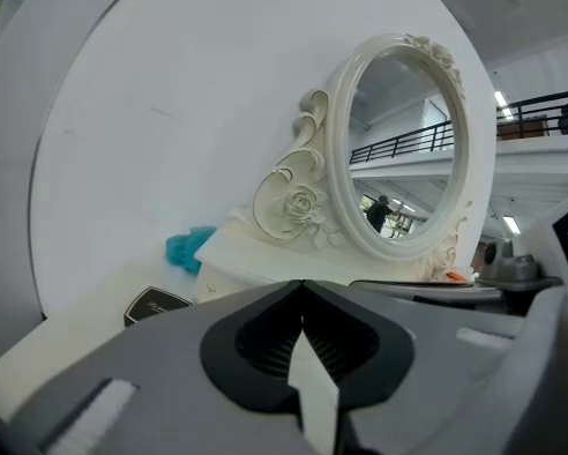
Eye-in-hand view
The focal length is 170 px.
i need the depth for the spot at pixel (306, 210)
(A) 4.6 in
(B) 12.3 in
(C) 7.6 in
(D) 20.2 in
(B)
How much farther from the camera is the spot at pixel (226, 126) than the spot at pixel (331, 345)?
(A) 8.8 in
(B) 16.5 in
(C) 30.8 in
(D) 4.7 in
(A)
Give me the direct distance from the spot at pixel (409, 116) to the spot at pixel (331, 345).
(A) 53.1 in
(B) 21.9 in
(C) 34.1 in
(B)
I'd like the distance from the camera to the spot at pixel (458, 253).
(A) 4.1 in
(B) 8.5 in
(C) 17.6 in
(C)
Find the real distance, not the image one, between the spot at pixel (458, 253) and the spot at pixel (204, 245).
(A) 60.6 in
(B) 29.6 in
(B)
